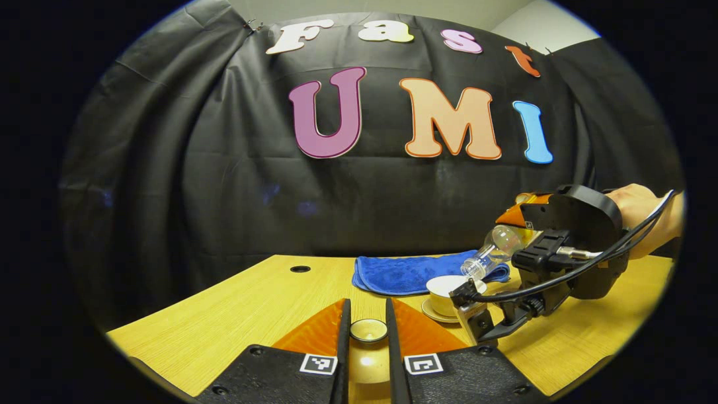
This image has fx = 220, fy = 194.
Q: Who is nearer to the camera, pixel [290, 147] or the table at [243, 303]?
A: It's the table at [243, 303].
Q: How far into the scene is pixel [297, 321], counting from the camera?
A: The depth is 244 mm.
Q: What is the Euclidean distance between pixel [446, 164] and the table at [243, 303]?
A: About 639 mm, straight-line.
